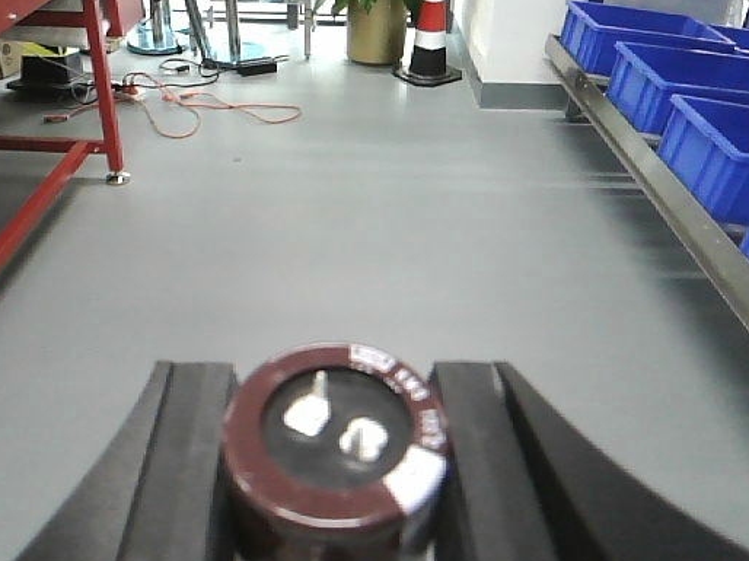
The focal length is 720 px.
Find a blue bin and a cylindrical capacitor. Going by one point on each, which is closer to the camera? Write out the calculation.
Blue bin: pixel (719, 146), depth ≈ 155.3 cm
Cylindrical capacitor: pixel (334, 437), depth ≈ 9.4 cm
Comparison: 9.4 < 155.3
Answer: cylindrical capacitor
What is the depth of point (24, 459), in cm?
142.8
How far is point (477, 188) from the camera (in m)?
2.510
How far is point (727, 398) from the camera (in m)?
1.582
